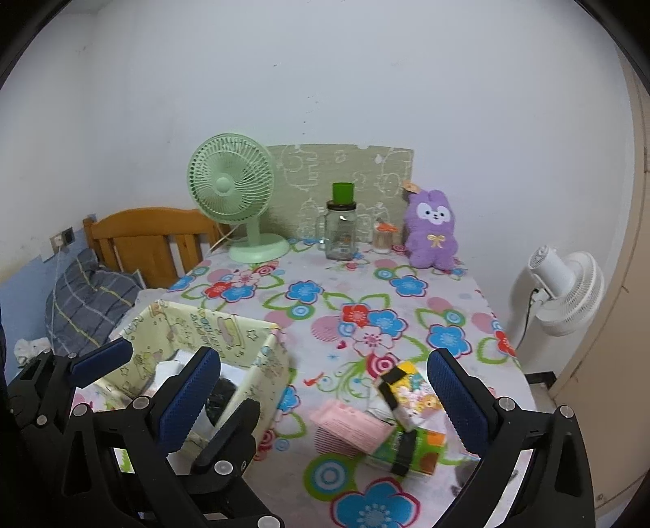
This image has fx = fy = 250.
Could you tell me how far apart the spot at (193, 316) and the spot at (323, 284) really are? 29 cm
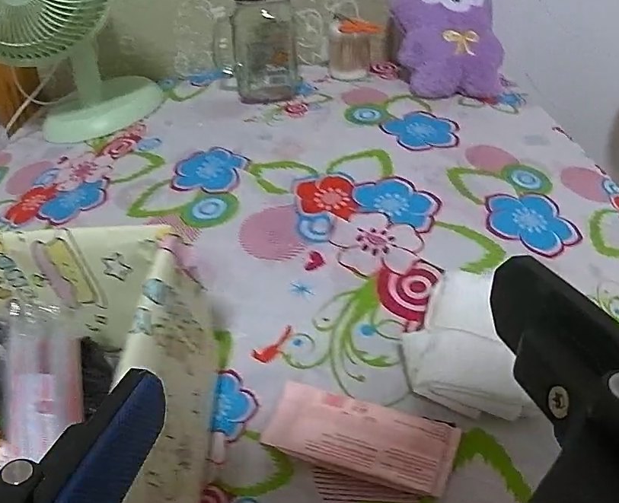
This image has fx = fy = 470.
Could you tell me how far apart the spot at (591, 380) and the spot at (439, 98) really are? 53 cm
